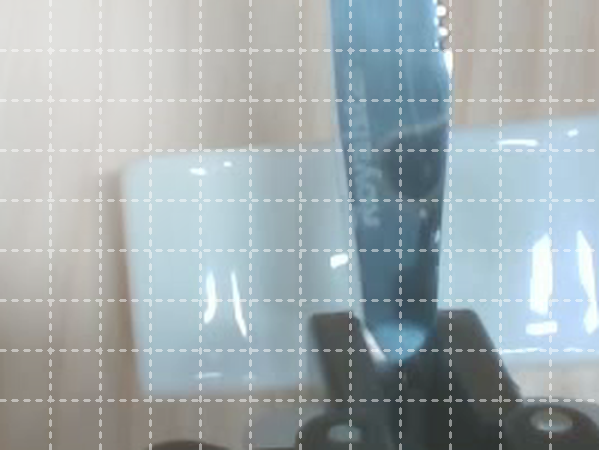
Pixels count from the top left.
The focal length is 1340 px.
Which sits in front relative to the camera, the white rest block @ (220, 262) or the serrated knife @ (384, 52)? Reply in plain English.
The serrated knife, I think.

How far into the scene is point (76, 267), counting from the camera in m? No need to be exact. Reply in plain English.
Depth: 0.25 metres.

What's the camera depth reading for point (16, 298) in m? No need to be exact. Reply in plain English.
It's 0.25 metres away.

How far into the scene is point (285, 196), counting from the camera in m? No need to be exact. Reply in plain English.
Estimated at 0.23 metres.

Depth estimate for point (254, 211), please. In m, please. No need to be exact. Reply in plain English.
Somewhere near 0.23 metres.

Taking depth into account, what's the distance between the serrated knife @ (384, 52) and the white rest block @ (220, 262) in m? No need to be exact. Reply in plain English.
The distance is about 0.06 metres.

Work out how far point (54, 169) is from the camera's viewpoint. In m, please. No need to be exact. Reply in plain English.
Looks like 0.25 metres.

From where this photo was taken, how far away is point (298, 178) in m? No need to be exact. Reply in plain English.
About 0.23 metres from the camera.

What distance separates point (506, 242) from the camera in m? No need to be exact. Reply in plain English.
0.23 metres or so.

